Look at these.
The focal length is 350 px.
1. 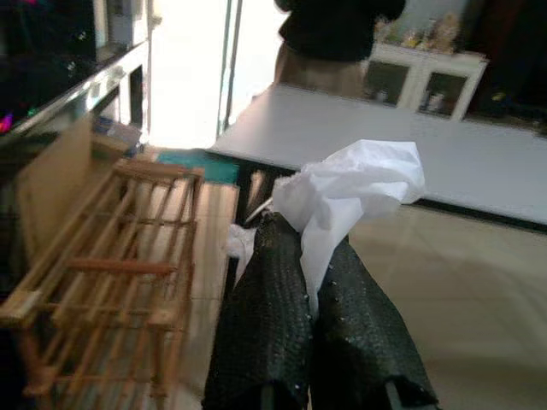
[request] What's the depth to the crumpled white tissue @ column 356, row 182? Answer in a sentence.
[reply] The scene depth at the crumpled white tissue @ column 356, row 182 is 7.6 cm.
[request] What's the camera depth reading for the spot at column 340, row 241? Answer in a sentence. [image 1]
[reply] Judging by eye, the spot at column 340, row 241 is 7.4 cm from the camera.
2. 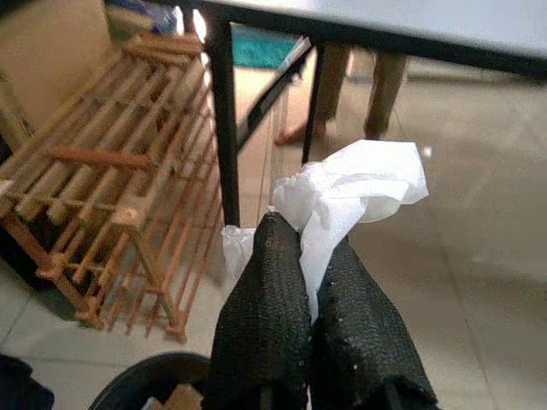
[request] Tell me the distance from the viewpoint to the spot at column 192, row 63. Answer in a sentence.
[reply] The estimated depth of the spot at column 192, row 63 from the camera is 78.1 cm.
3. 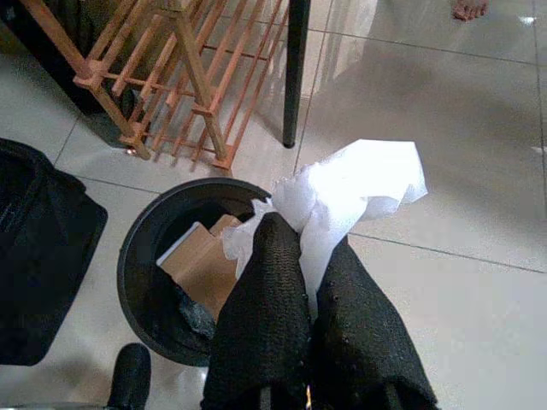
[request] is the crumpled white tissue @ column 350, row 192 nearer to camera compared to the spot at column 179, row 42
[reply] yes
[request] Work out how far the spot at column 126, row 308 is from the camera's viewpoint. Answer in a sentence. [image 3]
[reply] The spot at column 126, row 308 sits 42.8 cm from the camera.
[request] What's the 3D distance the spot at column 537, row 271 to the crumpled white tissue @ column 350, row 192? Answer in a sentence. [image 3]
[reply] A string stretched from the spot at column 537, row 271 to the crumpled white tissue @ column 350, row 192 would measure 77.7 cm.
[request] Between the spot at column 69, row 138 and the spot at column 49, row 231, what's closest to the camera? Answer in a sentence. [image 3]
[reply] From the camera's viewpoint, the closer of the spot at column 69, row 138 and the spot at column 49, row 231 is the spot at column 49, row 231.
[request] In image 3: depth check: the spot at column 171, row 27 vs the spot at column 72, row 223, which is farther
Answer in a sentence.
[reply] Between the spot at column 72, row 223 and the spot at column 171, row 27, the one that lies farther from the camera is the spot at column 72, row 223.
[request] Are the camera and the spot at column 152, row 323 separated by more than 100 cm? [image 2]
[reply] no
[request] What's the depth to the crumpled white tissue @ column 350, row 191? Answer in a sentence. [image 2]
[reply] The crumpled white tissue @ column 350, row 191 has a depth from the camera of 7.7 cm.
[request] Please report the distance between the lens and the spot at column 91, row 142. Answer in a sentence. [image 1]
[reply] In camera coordinates, the spot at column 91, row 142 has a depth of 101.0 cm.
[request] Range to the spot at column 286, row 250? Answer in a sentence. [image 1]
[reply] The camera sees the spot at column 286, row 250 at a depth of 6.8 cm.
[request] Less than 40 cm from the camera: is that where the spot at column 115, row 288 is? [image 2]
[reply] no
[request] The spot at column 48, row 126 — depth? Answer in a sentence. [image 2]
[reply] From where the picture was taken, the spot at column 48, row 126 is about 58.2 cm away.
